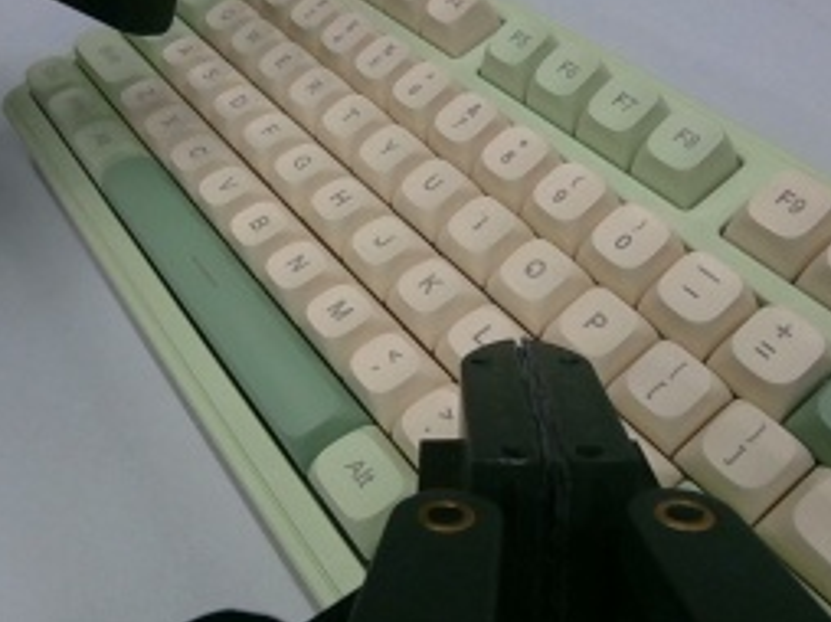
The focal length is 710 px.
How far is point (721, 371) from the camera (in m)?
0.137
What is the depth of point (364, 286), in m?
0.169
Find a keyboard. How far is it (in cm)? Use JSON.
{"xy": [377, 181], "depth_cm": 18.3}
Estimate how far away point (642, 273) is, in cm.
14.8
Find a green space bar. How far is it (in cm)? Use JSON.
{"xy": [312, 410], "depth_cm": 14.9}
